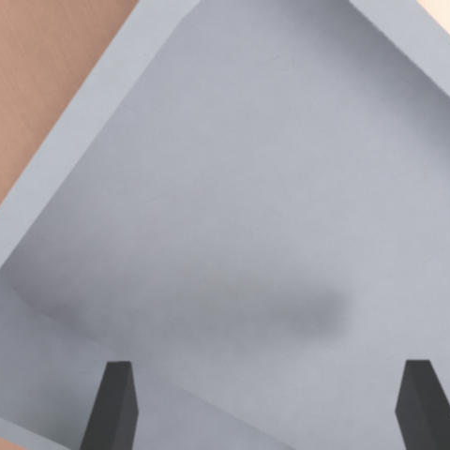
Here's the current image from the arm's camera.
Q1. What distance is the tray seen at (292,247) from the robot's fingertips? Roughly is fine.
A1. 4 centimetres

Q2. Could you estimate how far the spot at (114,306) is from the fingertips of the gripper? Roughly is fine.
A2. 6 centimetres

